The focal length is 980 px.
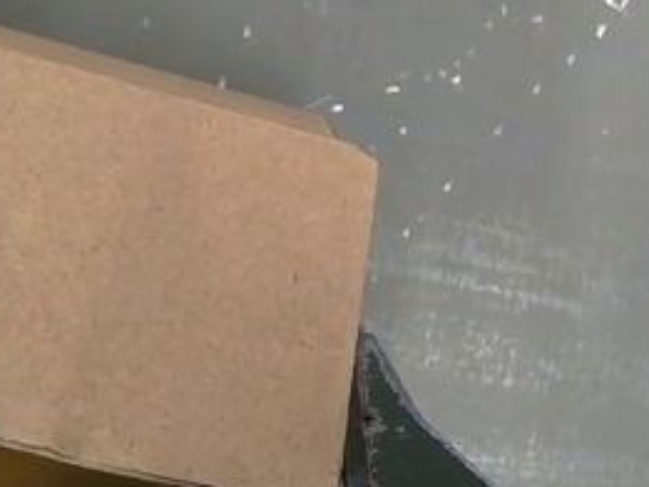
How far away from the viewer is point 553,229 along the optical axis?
26.5 cm

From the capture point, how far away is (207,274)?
0.105 metres

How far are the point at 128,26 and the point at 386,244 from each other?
0.089m

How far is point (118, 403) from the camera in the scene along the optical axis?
98 millimetres

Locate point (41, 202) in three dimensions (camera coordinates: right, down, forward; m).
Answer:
(-0.030, -0.004, 0.106)

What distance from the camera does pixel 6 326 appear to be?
10.0cm

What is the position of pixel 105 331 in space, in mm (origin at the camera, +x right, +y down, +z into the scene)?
(-22, 9, 101)

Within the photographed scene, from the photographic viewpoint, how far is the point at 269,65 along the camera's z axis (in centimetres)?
25.8

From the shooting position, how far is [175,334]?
10.2 centimetres

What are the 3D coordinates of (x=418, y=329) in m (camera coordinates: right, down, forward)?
(0.026, 0.023, 0.263)

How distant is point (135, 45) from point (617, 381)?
159mm

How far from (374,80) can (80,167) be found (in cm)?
16.1

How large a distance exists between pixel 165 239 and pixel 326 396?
24mm

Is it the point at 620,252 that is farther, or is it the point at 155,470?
the point at 620,252

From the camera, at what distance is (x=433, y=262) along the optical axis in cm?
26.3

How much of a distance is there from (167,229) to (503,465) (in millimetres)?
182

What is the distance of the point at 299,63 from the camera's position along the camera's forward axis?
10.18 inches

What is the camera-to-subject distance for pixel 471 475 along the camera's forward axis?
93 mm

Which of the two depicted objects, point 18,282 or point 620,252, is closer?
point 18,282

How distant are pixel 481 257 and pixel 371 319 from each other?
3.4 centimetres

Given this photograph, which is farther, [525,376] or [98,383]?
[525,376]
